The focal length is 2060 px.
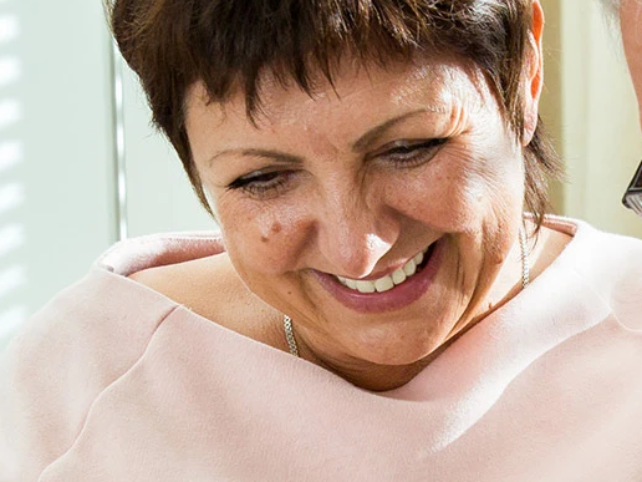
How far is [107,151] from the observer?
9.38ft

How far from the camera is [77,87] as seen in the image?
2834 millimetres

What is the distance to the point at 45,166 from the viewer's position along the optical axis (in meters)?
2.81

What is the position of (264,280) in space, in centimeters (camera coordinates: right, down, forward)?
(-4, 3, 152)

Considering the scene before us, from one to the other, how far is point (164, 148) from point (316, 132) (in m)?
1.47

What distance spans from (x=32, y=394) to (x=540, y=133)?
444 millimetres

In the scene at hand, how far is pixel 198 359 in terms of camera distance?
1594 millimetres

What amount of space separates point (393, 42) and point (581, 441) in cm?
33

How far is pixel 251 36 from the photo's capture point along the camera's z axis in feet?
4.57

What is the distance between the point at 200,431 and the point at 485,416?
22 centimetres

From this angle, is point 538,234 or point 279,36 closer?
point 279,36

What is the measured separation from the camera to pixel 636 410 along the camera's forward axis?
147cm

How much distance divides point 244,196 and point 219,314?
230 mm

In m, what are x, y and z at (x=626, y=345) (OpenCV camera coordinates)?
(0.23, 0.08, 1.53)

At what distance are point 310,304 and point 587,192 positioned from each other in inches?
40.6

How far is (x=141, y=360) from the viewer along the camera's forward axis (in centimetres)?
159

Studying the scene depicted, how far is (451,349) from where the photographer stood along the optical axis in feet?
5.13

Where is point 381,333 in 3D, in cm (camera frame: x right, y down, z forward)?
(4, 7, 149)

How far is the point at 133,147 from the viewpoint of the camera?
112 inches
